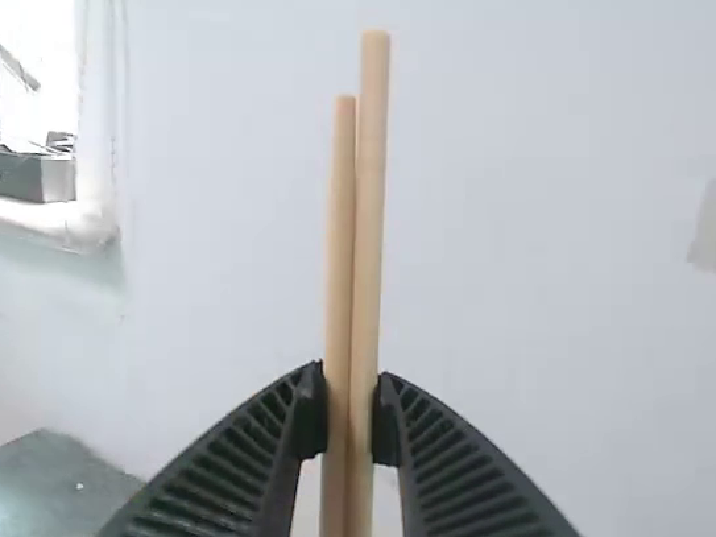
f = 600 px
camera to the white wall at <590, 106> distance pls
A rough figure will do. -> 391 mm
If I'm looking through this camera, how far away is the surface at <702, 535>? A rough figure will do. -> 411 mm
Does the surface at <79, 236> or the surface at <23, 391> sit farther from the camera? -> The surface at <23, 391>
